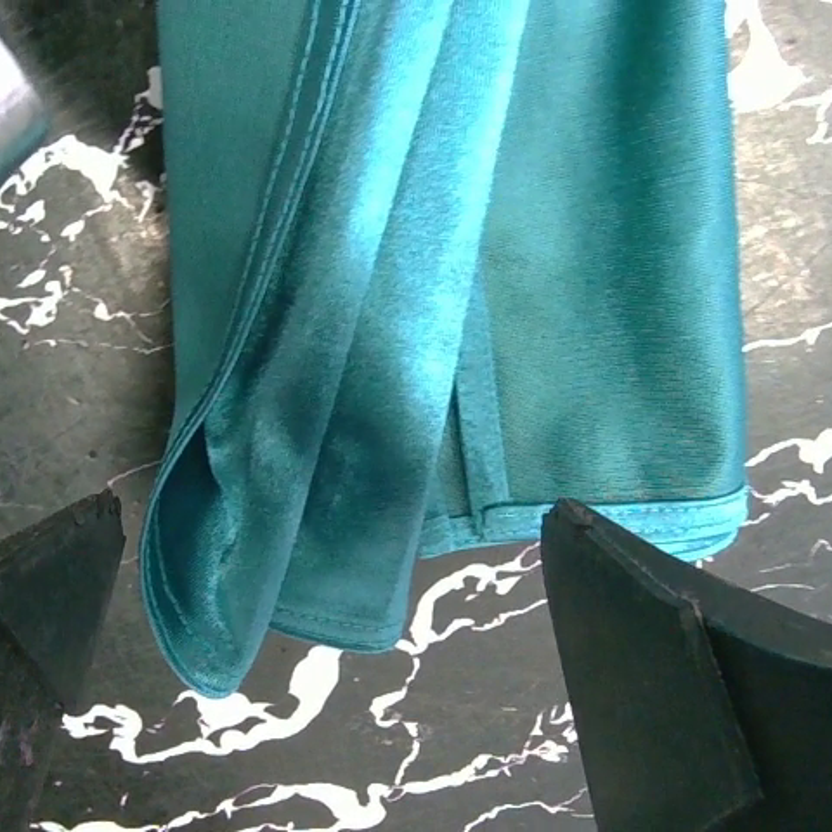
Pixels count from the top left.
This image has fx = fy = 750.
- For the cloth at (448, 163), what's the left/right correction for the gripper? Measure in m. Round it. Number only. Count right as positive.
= +0.02
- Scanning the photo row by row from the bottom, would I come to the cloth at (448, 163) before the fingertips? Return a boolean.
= false
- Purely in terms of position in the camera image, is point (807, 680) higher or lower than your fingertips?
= lower
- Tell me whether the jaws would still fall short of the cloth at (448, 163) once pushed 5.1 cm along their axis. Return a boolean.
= false
